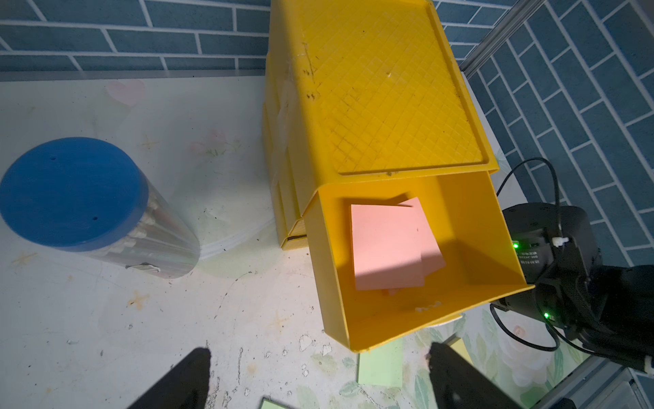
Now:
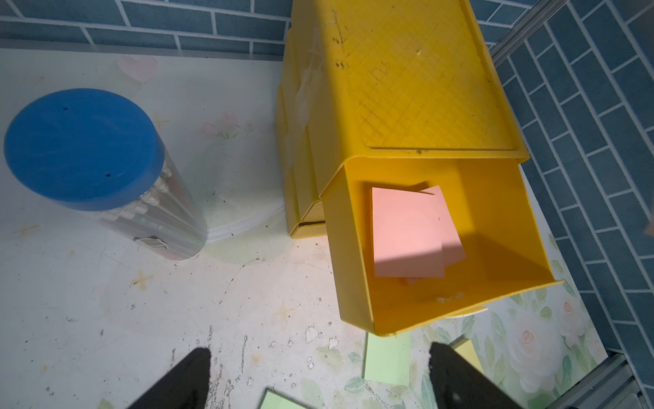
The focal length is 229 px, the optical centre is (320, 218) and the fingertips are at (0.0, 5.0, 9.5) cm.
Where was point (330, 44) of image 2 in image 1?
[300, 76]
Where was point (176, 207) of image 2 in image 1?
[165, 234]
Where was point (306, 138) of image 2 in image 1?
[287, 160]
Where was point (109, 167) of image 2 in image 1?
[95, 211]
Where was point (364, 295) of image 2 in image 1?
[340, 312]
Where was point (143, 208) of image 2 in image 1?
[131, 242]
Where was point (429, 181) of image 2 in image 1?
[409, 193]
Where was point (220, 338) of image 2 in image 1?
[216, 351]
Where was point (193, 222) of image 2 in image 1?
[184, 243]
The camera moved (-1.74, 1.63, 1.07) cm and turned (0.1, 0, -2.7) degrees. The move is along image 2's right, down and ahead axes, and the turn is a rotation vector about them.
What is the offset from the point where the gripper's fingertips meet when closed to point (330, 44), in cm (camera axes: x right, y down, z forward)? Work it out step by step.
In image 1: (300, 76)
Lens distortion: small
With the camera's turn undone = (300, 76) rotated by (-0.1, 0, 2.7) degrees = (307, 76)
Shift in y = 76 - 44 = 32 px
Pixels from centre = 76 - 218 = -142 px
Depth = (focal length * move down - pixels from centre * move ahead) / shift = (229 * 1.63 - (-142) * 1.07) / 32 = (373.27 - (-151.94)) / 32 = 525.21 / 32 = 16.4 cm
Right of the camera ~ 0.7 cm
Down from the camera ~ -11.7 cm
Offset = (right, down, depth) - fingertips = (0.7, -11.7, 16.4) - (0.0, 5.0, 9.5) = (0.7, -16.7, 6.9) cm
Between the fingers? no
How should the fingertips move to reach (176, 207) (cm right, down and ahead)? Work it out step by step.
In image 1: (165, 234)
Lens distortion: small, but non-square pixels can throw off triangulation
Depth by eye ~ 19.3 cm
Right of the camera = (x - centre x) * depth / focal length = (176 - 320) * 19.3 / 229 = -12.1 cm
Down from the camera = (y - centre y) * depth / focal length = (207 - 218) * 19.3 / 229 = -0.9 cm
Offset = (right, down, depth) - fingertips = (-12.1, -0.9, 19.3) - (0.0, 5.0, 9.5) = (-12.1, -5.9, 9.8) cm
Between the fingers? no
